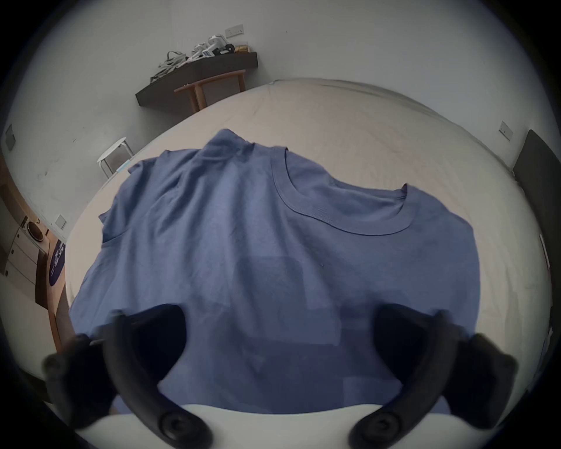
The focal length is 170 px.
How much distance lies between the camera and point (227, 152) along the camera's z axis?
0.212 metres

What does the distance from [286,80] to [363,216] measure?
109.3 cm

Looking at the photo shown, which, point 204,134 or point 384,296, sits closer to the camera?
point 384,296

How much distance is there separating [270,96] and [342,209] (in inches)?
21.83

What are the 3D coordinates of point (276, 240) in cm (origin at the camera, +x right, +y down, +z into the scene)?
(-0.5, 1.5, 16.5)

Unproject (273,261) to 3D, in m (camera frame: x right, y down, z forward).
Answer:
(-0.007, 0.034, 0.154)

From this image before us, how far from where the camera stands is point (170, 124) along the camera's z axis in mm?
1278

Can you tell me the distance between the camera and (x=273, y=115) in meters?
0.336

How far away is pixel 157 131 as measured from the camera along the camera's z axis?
1188 mm

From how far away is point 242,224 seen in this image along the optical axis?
0.581 feet

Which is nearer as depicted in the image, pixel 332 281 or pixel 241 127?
pixel 332 281

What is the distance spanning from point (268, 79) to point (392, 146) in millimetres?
1280

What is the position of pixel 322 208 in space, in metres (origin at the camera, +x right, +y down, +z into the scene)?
(0.046, -0.018, 0.181)

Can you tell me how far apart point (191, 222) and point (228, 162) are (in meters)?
0.093

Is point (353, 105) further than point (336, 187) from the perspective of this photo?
Yes

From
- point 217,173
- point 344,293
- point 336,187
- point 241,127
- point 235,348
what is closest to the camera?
point 235,348

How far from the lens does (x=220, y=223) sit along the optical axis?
17.9 centimetres

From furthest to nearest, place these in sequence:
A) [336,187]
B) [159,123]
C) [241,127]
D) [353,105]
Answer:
[159,123]
[353,105]
[241,127]
[336,187]

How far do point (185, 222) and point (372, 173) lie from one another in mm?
247

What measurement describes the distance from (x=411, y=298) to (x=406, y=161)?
0.719ft

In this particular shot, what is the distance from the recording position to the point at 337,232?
16.7 centimetres

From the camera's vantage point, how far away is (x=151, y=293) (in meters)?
0.139

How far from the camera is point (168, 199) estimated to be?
0.178m
